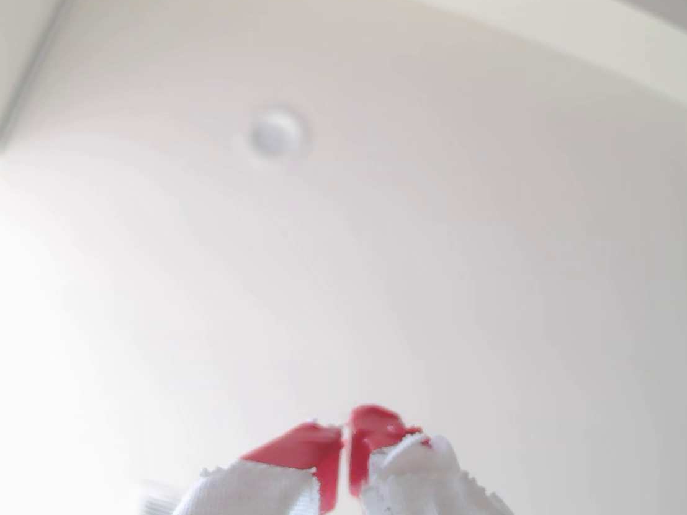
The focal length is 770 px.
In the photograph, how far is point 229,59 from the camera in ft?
1.22

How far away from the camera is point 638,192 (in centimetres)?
38.4

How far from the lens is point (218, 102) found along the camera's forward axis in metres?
0.36

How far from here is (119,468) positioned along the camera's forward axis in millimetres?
322

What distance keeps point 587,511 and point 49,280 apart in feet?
0.93

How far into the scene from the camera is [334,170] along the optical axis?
0.36m

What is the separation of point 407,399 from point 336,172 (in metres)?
0.11

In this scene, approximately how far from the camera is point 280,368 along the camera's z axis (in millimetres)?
341

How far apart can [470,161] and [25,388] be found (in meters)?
0.24

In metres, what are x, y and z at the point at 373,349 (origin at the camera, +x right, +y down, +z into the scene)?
(0.014, 0.042, 0.348)

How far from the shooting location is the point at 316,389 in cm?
34.1

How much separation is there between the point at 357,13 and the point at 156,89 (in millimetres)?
112

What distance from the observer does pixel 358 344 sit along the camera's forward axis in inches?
13.70

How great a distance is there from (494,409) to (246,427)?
0.12m

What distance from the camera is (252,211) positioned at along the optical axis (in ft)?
1.17

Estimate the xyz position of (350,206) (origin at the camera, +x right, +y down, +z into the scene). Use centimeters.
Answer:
(0.3, -2.4, 36.2)

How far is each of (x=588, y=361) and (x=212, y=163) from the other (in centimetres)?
20.8

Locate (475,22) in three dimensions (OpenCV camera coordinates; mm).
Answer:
(74, -128, 394)
